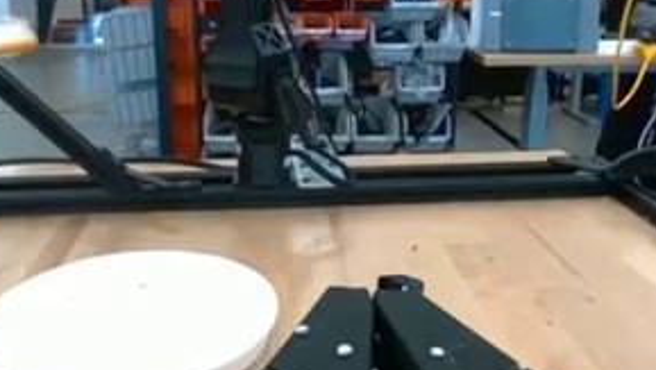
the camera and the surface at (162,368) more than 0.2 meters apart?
yes
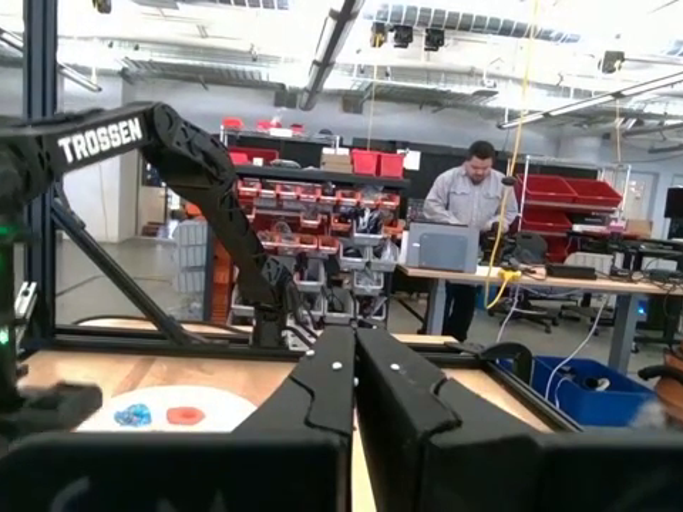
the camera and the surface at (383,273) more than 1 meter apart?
yes
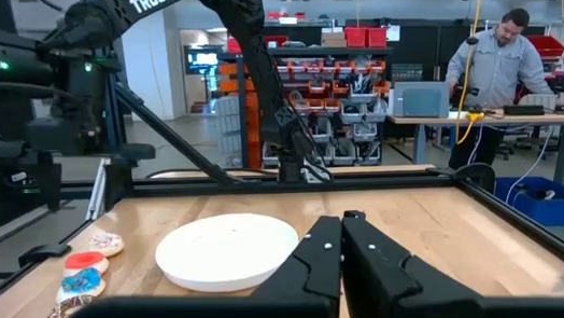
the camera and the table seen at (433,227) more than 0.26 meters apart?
yes
